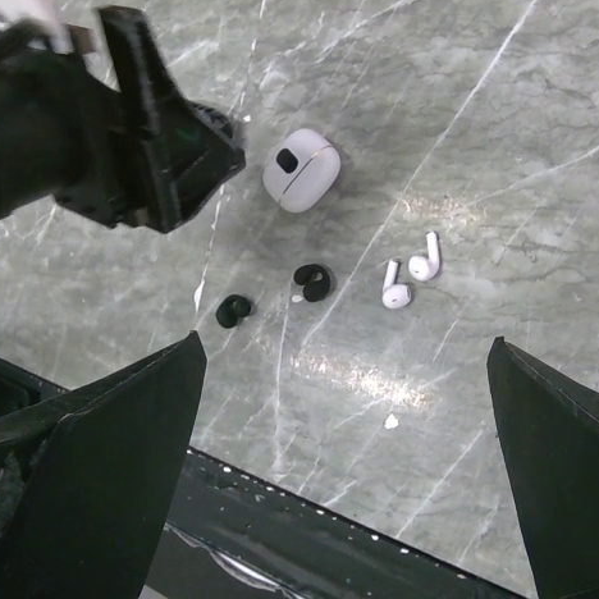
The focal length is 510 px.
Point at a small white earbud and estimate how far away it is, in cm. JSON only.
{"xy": [424, 269], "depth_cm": 31.0}
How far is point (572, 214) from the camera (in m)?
0.289
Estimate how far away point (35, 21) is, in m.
0.201
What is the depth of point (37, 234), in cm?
46.4
